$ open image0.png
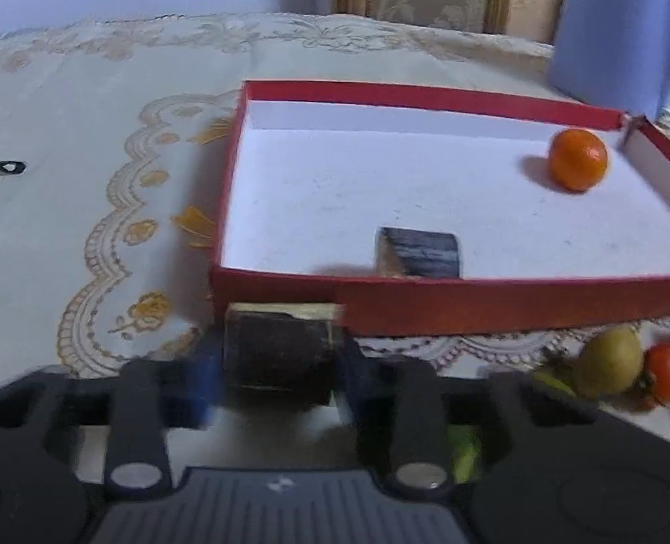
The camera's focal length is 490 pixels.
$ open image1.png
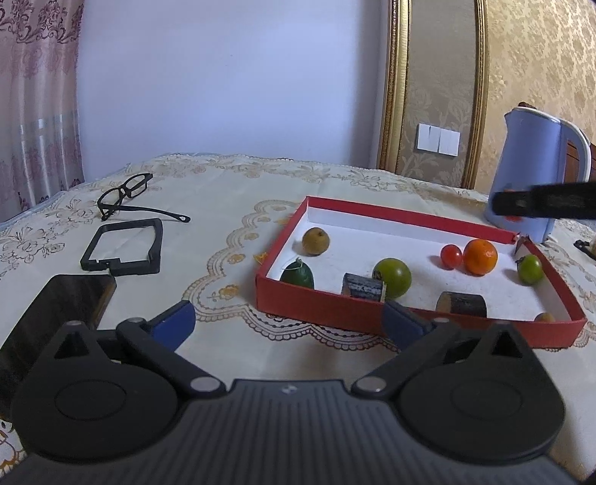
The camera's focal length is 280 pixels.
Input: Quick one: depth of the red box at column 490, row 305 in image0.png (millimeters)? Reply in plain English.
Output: Measured from the camera, the red box at column 490, row 305 in image0.png is 178 millimeters away.
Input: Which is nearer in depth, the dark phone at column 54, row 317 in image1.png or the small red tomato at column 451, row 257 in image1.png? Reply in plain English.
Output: Depth-wise, of the dark phone at column 54, row 317 in image1.png and the small red tomato at column 451, row 257 in image1.png, the nearer is the dark phone.
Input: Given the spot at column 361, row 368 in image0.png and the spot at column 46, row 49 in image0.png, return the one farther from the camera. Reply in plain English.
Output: From the camera's viewpoint, the farther of the spot at column 361, row 368 in image0.png and the spot at column 46, row 49 in image0.png is the spot at column 46, row 49 in image0.png.
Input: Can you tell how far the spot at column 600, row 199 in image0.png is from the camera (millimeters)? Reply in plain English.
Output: The camera sees the spot at column 600, row 199 in image0.png at a depth of 289 millimeters.
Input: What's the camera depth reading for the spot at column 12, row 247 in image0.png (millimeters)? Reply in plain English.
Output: The spot at column 12, row 247 in image0.png appears at a camera distance of 206 millimeters.
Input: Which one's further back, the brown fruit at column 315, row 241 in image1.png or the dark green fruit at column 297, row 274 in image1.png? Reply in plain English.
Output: Of the brown fruit at column 315, row 241 in image1.png and the dark green fruit at column 297, row 274 in image1.png, the one with the larger depth is the brown fruit.
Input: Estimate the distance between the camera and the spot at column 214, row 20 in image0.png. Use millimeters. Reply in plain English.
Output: The spot at column 214, row 20 in image0.png sits 557 millimeters from the camera.
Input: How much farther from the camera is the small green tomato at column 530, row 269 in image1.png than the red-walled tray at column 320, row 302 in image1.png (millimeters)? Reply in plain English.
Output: With the red-walled tray at column 320, row 302 in image1.png set to zero depth, the small green tomato at column 530, row 269 in image1.png sits at 56 millimeters.
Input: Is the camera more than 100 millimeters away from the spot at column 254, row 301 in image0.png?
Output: Yep.
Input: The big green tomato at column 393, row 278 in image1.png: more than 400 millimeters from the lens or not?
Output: Nope.
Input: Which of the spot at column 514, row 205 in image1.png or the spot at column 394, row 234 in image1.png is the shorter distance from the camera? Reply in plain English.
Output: When the spot at column 514, row 205 in image1.png and the spot at column 394, row 234 in image1.png are compared by distance to the camera, the closer is the spot at column 514, row 205 in image1.png.
